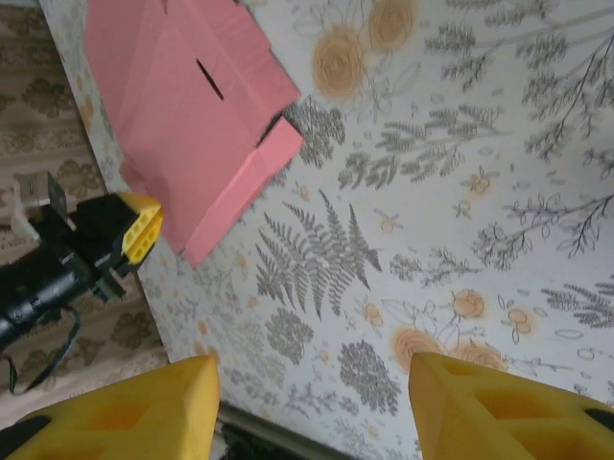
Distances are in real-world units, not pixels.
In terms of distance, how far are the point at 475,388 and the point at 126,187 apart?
1.833 ft

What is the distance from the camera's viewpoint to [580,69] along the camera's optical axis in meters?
0.15

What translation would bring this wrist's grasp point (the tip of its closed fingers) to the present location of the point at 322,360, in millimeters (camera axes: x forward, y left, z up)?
(234, -10, -79)

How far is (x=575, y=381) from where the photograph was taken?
184 millimetres

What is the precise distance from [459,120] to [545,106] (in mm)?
38

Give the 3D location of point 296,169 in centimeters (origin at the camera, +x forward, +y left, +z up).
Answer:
(27.9, 1.0, 4.5)

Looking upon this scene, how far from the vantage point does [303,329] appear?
33.2 cm

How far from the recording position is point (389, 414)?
11.30 inches

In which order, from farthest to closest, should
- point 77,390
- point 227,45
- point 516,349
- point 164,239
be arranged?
1. point 77,390
2. point 164,239
3. point 227,45
4. point 516,349

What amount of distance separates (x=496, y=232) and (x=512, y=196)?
2.0cm

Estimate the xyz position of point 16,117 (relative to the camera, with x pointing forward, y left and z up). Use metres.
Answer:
(0.595, 0.471, 0.181)

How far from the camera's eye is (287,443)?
40.6cm

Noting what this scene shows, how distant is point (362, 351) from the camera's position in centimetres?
28.8

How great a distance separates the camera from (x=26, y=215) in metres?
0.34

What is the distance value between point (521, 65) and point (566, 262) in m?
0.09

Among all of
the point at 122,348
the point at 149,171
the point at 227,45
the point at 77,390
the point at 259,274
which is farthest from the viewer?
the point at 122,348

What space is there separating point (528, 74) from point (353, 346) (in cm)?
21.5

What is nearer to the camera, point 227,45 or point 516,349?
point 516,349

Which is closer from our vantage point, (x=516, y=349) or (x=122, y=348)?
(x=516, y=349)

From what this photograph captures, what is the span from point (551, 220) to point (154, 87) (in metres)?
0.33

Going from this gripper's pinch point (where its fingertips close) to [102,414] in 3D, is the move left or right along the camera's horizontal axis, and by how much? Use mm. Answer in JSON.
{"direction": "left", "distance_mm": 40}

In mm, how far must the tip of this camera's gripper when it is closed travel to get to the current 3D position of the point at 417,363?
25

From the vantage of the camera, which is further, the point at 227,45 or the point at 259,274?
the point at 259,274

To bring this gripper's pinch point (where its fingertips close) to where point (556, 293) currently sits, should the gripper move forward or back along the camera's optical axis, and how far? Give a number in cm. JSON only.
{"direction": "forward", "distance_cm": 8.6}

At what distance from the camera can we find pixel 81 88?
54.9 centimetres

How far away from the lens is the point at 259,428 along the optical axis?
0.45 m

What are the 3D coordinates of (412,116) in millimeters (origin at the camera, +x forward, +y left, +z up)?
(205, -56, 62)
